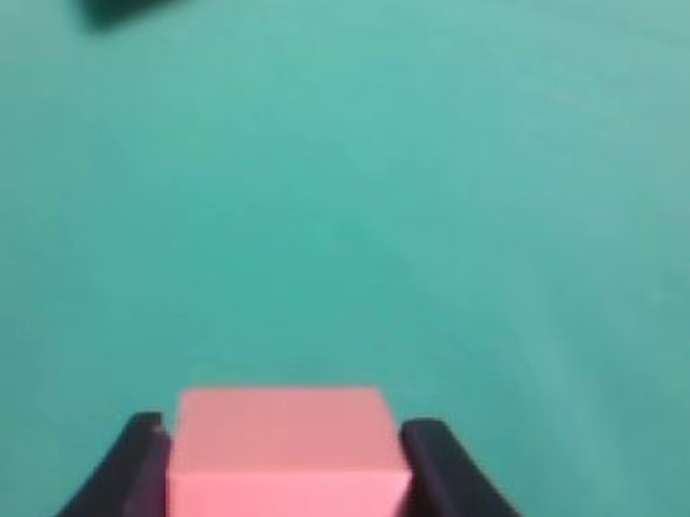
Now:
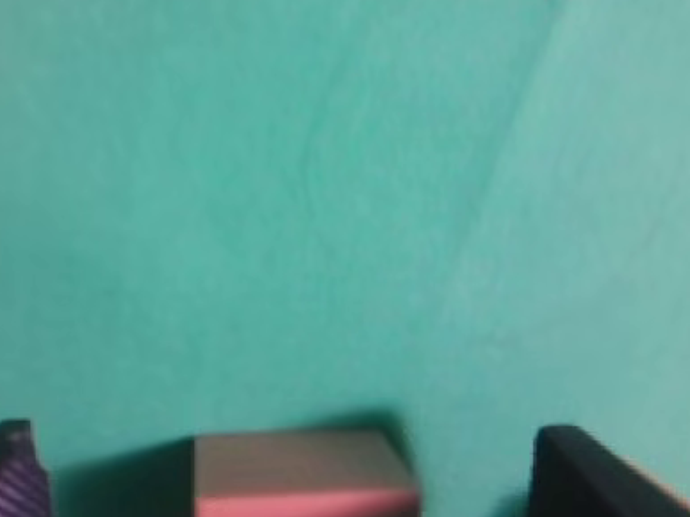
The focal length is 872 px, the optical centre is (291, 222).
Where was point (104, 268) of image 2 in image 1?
out of view
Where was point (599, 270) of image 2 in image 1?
out of view
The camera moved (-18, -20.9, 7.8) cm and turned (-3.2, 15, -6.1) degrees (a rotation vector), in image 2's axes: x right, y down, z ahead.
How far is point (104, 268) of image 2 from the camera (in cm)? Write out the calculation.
Match in image 1: out of view, so can't triangulate
Estimated depth: about 14.0 cm
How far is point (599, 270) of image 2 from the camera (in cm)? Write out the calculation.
Match in image 1: out of view, so can't triangulate
Estimated depth: about 14.5 cm
